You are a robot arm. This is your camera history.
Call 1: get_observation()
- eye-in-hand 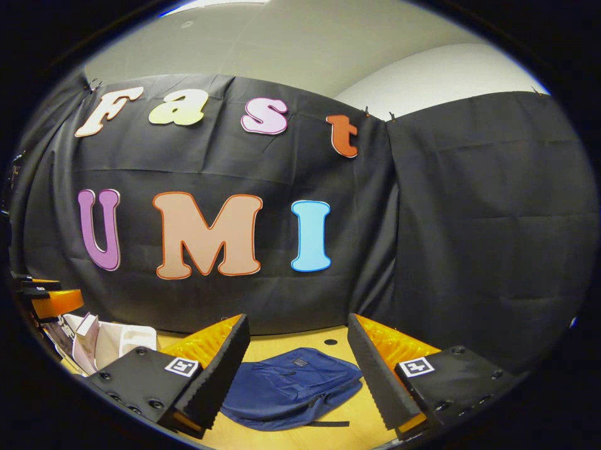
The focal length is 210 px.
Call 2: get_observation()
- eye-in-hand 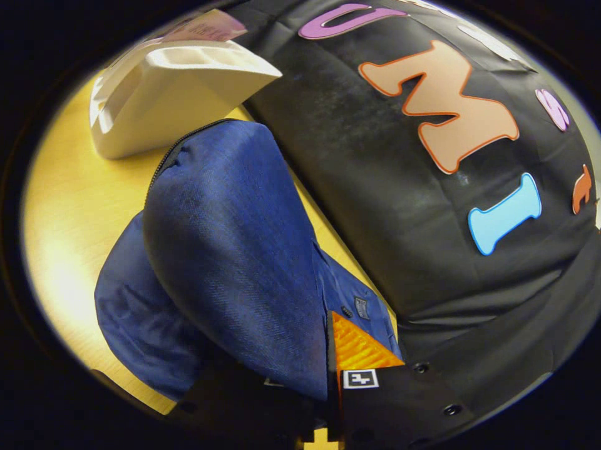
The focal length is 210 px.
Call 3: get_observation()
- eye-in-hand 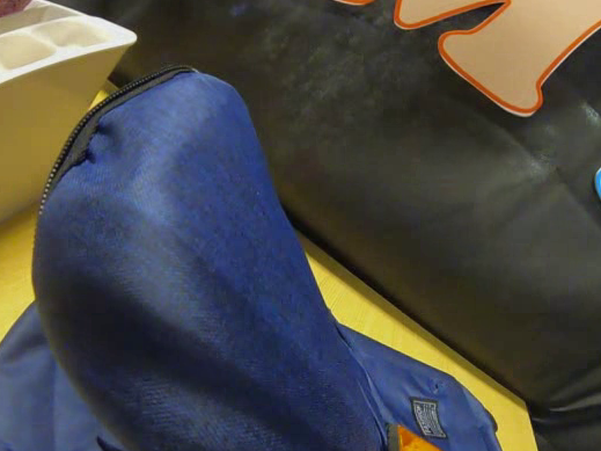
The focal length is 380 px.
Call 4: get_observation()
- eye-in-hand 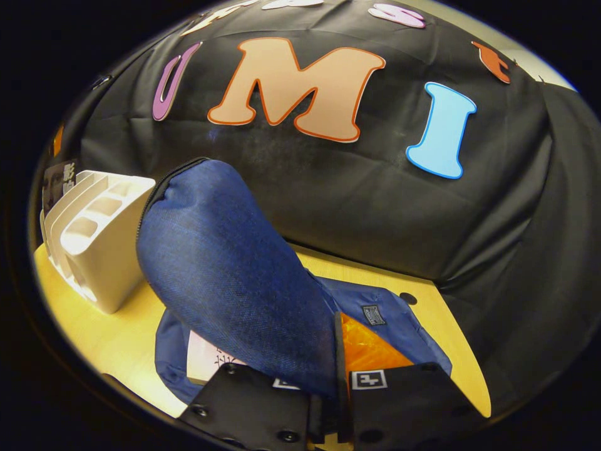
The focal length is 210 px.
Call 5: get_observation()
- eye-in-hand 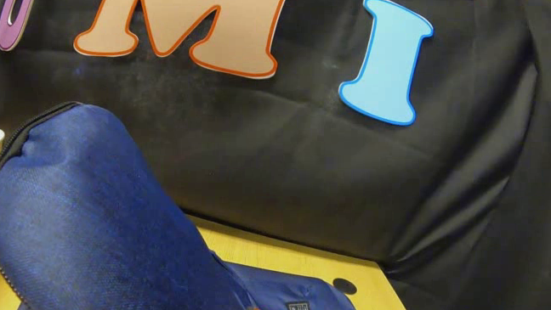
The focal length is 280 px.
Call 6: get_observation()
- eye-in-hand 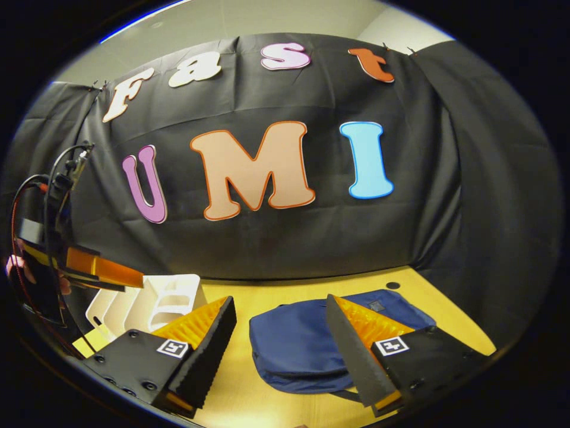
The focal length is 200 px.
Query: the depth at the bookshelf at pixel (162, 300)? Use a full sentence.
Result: Looking through the camera, the bookshelf at pixel (162, 300) is about 33.4 centimeters away.
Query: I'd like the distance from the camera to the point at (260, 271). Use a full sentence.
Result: Seen from the camera, the point at (260, 271) lies at a depth of 66.2 centimeters.
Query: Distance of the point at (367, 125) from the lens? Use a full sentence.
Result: In this image, the depth of the point at (367, 125) is roughly 55.0 centimeters.
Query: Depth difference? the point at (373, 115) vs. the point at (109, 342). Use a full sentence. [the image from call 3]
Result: From the viewpoint, the point at (373, 115) is farther than the point at (109, 342) by approximately 36.2 centimeters.
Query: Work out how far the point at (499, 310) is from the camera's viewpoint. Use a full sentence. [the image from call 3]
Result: The camera sees the point at (499, 310) at a depth of 46.4 centimeters.
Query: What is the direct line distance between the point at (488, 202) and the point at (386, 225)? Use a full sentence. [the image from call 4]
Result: The distance of the point at (488, 202) from the point at (386, 225) is about 33.8 centimeters.
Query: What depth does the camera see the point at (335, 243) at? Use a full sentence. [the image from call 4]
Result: The camera is separated from the point at (335, 243) by 53.5 centimeters.
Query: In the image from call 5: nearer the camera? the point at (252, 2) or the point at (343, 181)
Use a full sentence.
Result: Between the point at (252, 2) and the point at (343, 181), the lens is nearest to the point at (252, 2).
